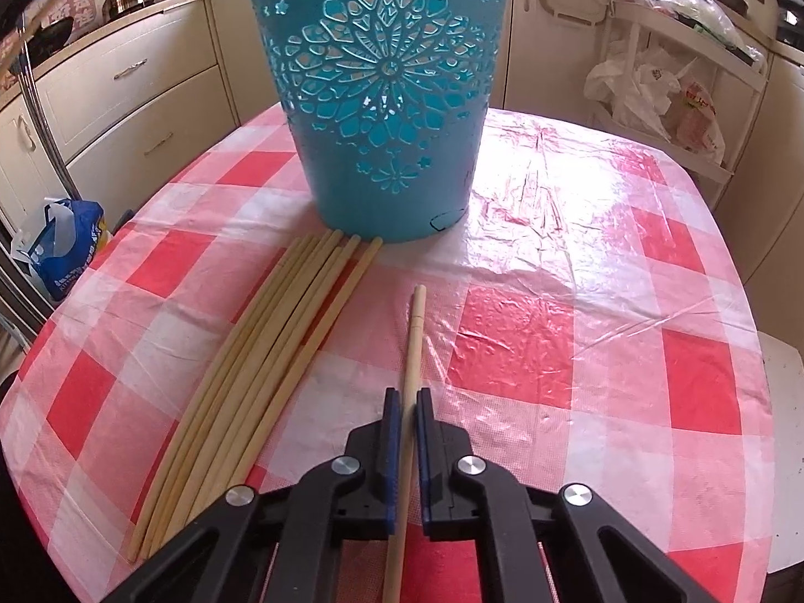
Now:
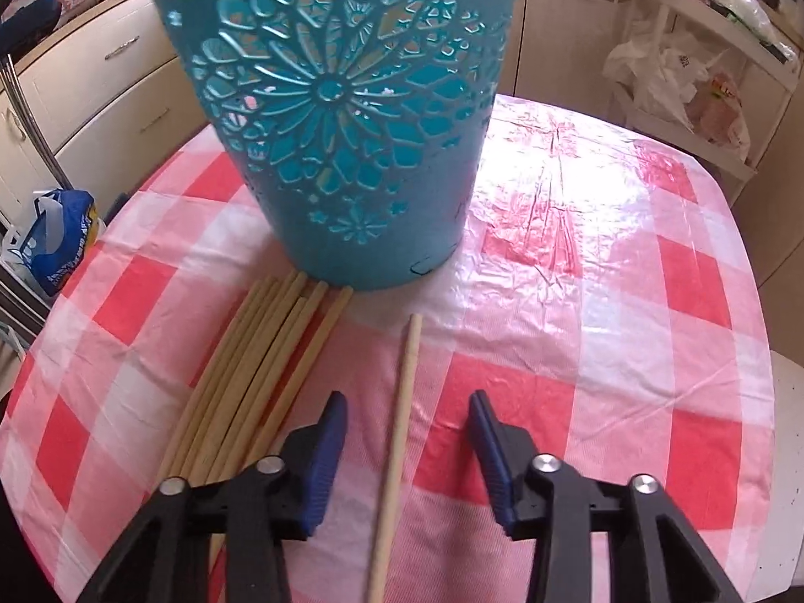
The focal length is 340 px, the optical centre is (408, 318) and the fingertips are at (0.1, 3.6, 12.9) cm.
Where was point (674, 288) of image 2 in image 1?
[649, 243]
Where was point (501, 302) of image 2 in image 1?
[504, 249]
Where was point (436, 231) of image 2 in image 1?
[451, 189]
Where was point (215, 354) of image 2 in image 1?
[258, 294]
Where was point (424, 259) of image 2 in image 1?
[441, 214]
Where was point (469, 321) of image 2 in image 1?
[480, 261]
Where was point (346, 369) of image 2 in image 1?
[378, 298]
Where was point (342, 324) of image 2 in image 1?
[373, 267]
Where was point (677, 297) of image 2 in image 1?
[652, 249]
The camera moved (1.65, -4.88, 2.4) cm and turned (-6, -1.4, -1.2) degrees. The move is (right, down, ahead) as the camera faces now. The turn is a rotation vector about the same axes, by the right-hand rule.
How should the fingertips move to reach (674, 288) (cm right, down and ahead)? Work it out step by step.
Match in image 1: (649, 243)
Lens distortion: too large to triangulate
Depth ≈ 15.0 cm
Right of the camera ≈ 15.3 cm
Down from the camera ≈ -1.7 cm
Offset = (right, down, depth) - fingertips = (15.3, -1.7, 15.0) - (0.1, 3.6, 12.9) = (15.2, -5.3, 2.1) cm
Is that point where the fingertips would close? no
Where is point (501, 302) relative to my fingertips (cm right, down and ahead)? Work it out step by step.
Match in image 1: (504, 249)
Lens distortion: small
With the camera's turn undone = (504, 249) rotated by (6, 1.4, 1.2) degrees = (518, 213)
Parallax in y = 213 - 302 = -89 px
Pixels from centre = 213 - 318 = -105 px
Depth = (focal length * move down - pixels from centre * move ahead) / parallax = (340 * (-4.88) - (-105) * 2.4) / (-89) = (-1659.2 - (-252)) / (-89) = -1407.2 / (-89) = 15.8 cm
Right of the camera = (x - centre x) * depth / focal length = (501 - 408) * 15.8 / 340 = 4.3 cm
Down from the camera = (y - centre y) * depth / focal length = (302 - 318) * 15.8 / 340 = -0.7 cm
Offset = (right, down, depth) - fingertips = (4.3, -0.7, 15.8) - (0.1, 3.6, 12.9) = (4.2, -4.3, 2.9) cm
Is that point where the fingertips would close? no
